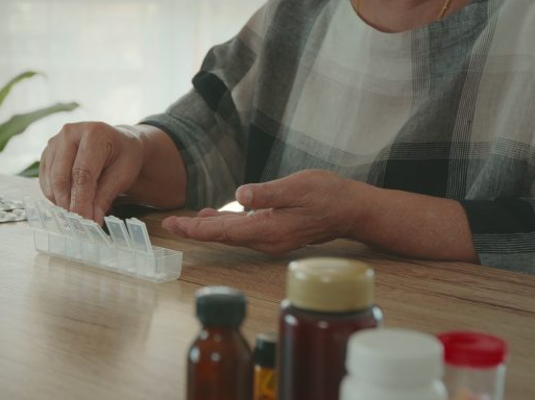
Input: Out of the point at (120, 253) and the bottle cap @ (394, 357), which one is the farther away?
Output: the point at (120, 253)
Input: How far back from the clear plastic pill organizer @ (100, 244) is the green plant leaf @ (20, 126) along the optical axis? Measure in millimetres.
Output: 1154 millimetres
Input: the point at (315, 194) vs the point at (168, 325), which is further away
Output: the point at (315, 194)
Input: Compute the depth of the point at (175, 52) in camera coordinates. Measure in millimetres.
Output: 2438 millimetres
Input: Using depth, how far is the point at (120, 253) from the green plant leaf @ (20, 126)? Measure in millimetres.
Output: 1196 millimetres
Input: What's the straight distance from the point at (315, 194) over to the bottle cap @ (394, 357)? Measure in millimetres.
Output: 421 millimetres
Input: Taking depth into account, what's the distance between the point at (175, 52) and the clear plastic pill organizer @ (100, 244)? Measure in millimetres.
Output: 1435 millimetres
